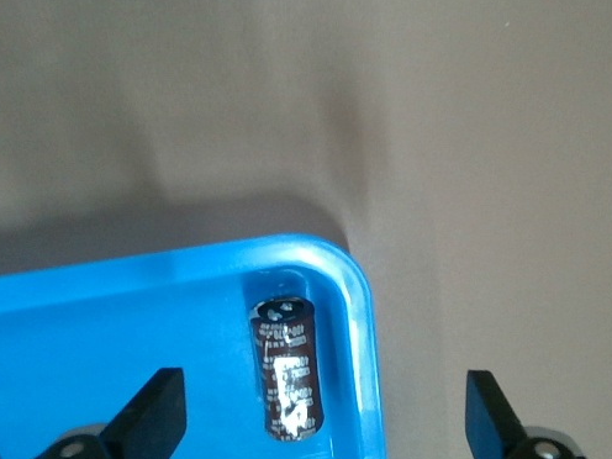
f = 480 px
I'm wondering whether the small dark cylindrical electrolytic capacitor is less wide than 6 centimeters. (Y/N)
Y.

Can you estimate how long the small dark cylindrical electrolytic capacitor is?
6.4 centimeters.

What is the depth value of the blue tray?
21.4 centimeters.

